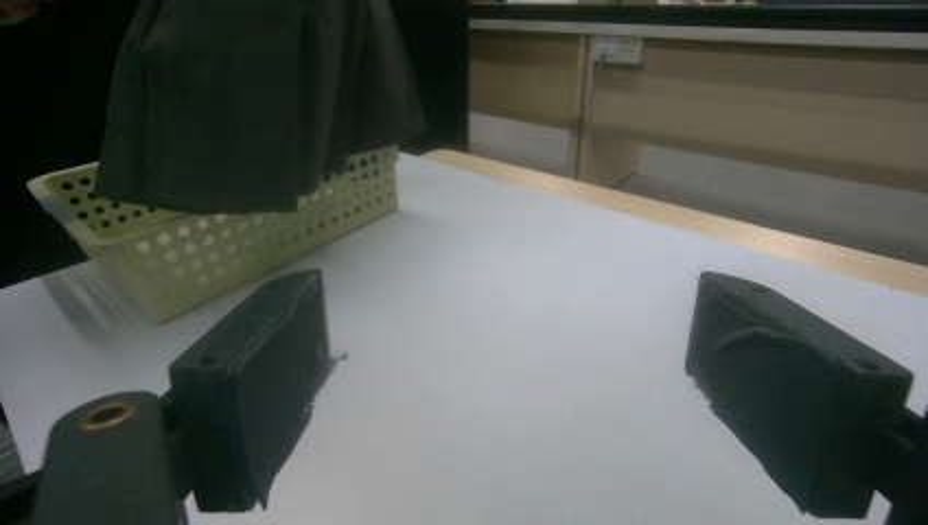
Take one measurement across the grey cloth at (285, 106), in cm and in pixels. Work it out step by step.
Real size ≈ 24.4 cm
Endpoints: (110, 106), (419, 106)
Size in the image = 419 - 110 = 309 px
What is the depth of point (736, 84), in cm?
137.0
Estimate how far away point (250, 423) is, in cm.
6.7
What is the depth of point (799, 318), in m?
0.076
